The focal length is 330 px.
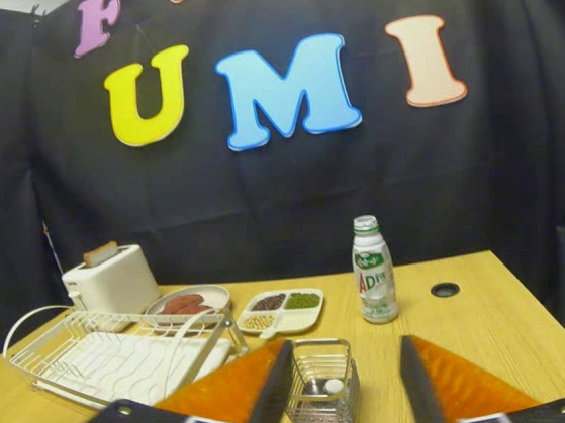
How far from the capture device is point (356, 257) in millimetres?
483

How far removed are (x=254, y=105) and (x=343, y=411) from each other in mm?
782

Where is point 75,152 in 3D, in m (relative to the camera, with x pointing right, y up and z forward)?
(-0.720, 0.220, 0.952)

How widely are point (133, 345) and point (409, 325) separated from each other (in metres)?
0.50

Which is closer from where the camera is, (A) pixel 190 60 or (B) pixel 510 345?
(B) pixel 510 345

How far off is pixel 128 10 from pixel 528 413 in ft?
4.31

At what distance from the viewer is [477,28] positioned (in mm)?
634

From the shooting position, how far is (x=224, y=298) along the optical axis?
27.38 inches

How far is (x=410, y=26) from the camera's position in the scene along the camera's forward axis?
2.263 ft

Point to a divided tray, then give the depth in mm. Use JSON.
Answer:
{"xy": [281, 309], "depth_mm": 592}

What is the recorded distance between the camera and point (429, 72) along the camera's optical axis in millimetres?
705

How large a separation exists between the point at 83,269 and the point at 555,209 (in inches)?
44.98

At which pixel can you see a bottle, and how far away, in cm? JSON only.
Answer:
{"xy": [375, 270], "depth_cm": 46.5}

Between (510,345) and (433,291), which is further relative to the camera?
(433,291)

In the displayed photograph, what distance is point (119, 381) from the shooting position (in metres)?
0.43

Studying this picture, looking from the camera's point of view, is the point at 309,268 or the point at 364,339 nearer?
the point at 364,339

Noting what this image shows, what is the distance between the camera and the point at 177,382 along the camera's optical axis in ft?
1.38

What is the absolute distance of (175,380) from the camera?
425 millimetres

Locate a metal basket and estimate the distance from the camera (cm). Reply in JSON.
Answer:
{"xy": [333, 387], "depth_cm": 26.5}

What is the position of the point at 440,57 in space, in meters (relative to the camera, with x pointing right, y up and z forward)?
(0.379, 0.461, 0.689)

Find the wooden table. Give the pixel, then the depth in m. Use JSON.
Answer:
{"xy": [503, 321], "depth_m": 0.380}
